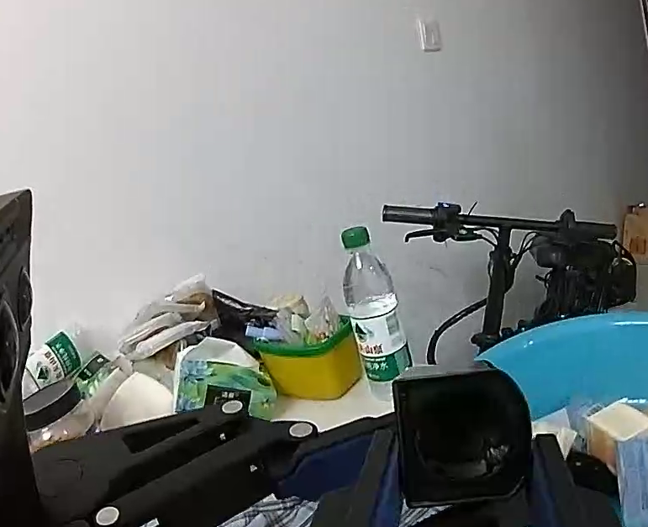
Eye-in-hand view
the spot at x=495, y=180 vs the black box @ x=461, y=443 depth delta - 158 cm
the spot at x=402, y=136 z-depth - 136 cm
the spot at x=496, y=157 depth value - 169 cm
